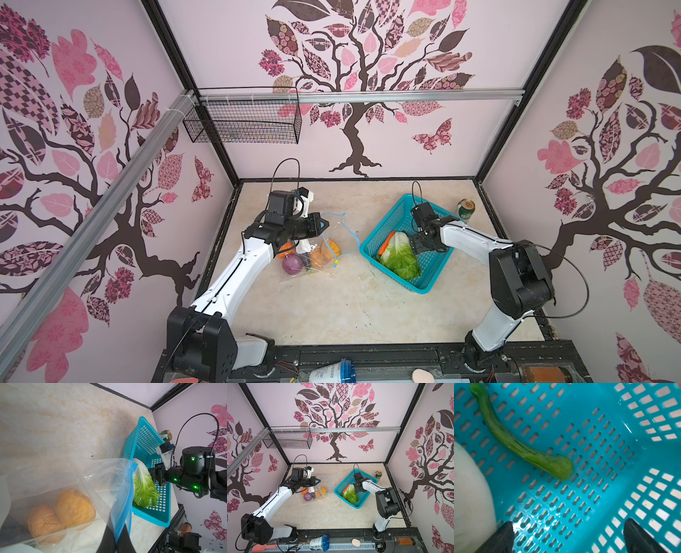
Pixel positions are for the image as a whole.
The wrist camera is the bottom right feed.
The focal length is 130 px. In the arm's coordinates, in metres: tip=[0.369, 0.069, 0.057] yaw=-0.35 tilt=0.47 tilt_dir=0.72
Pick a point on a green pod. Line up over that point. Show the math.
Green pod: at (519, 446)
Going straight down, the gripper lands at: (557, 501)
Gap right in the picture: about -0.033 m
Gap up in the picture: about 0.053 m
Picture right, in the arm's axes = (cos(yaw), sin(yaw)) = (cos(-0.35), sin(-0.35)) = (0.939, -0.343)
Picture up, in the arm's axes = (-sin(yaw), cos(yaw)) = (0.343, 0.939)
Move = gap right * picture right + gap up * picture up = -0.033 * (0.939, -0.343) + 0.053 * (0.343, 0.939) = (-0.013, 0.061) m
Target = tip + move = (0.369, 0.069) + (-0.013, 0.061) = (0.356, 0.130) m
Length of the move = sqrt((-0.013)^2 + 0.061^2) = 0.062 m
Lined up before the move (within 0.02 m)? 0.062 >= 0.02, so no
